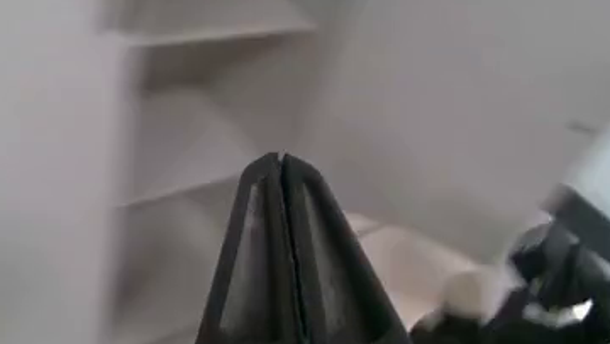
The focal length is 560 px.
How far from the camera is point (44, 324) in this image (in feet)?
1.661

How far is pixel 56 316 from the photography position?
1.680 ft

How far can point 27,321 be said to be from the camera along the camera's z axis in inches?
19.10

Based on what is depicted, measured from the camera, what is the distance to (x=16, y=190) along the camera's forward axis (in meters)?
0.400

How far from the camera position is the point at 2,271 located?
1.412 feet

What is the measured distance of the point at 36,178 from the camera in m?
0.410
